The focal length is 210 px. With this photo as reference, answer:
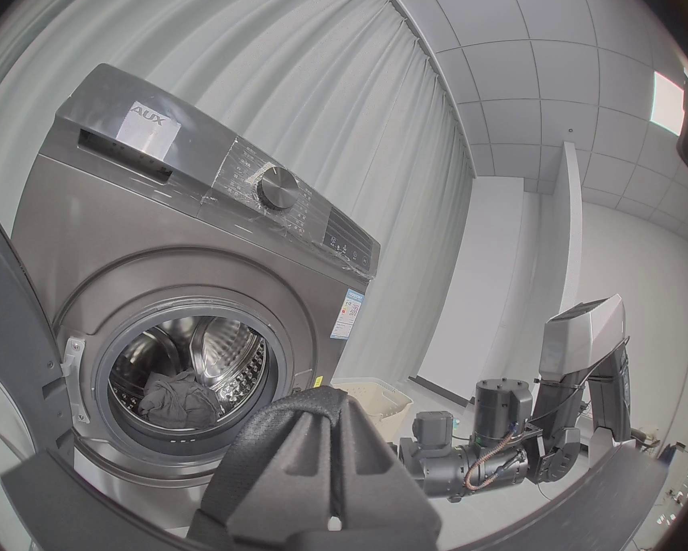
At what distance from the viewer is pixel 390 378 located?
185.8cm

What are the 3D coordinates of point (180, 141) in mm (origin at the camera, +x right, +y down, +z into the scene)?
(-181, -155, 170)

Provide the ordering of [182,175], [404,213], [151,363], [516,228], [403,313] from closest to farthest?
[182,175] < [151,363] < [404,213] < [403,313] < [516,228]

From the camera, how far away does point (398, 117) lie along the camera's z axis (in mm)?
1165

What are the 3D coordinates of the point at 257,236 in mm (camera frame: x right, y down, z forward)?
(-119, -54, 271)

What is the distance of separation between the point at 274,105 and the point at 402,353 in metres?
2.044

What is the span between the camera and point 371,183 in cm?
108.7

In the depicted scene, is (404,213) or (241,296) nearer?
(241,296)

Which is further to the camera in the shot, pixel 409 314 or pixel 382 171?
pixel 409 314

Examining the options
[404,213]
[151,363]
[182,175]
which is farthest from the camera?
[404,213]

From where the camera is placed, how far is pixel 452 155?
189.6 centimetres

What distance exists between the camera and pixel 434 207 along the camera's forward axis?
5.599ft

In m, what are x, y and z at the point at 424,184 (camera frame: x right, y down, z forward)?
(0.628, -0.705, 1.510)

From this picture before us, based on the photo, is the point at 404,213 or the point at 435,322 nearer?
the point at 404,213

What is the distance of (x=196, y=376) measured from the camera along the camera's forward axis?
0.475 metres

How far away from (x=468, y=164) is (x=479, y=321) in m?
2.026

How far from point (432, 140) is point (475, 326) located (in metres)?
2.015

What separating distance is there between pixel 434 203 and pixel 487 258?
4.069 feet

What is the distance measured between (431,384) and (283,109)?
9.181 feet

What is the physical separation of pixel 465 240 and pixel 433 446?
2.829m

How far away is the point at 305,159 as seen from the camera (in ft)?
2.638

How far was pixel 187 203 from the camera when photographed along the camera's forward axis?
0.645ft

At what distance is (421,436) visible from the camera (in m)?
0.179
